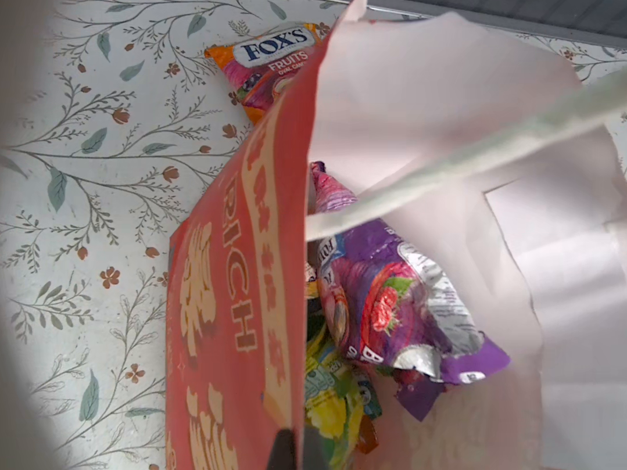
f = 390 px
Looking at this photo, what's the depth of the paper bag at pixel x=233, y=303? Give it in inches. about 4.8 in
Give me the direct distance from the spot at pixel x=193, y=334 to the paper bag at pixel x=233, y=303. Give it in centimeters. about 5.8 cm
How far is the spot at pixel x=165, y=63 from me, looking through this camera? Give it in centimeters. about 40.2 cm
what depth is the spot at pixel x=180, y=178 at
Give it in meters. about 0.372 m
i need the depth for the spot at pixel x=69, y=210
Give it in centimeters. about 33.6 cm
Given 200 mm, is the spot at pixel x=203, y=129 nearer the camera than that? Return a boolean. false
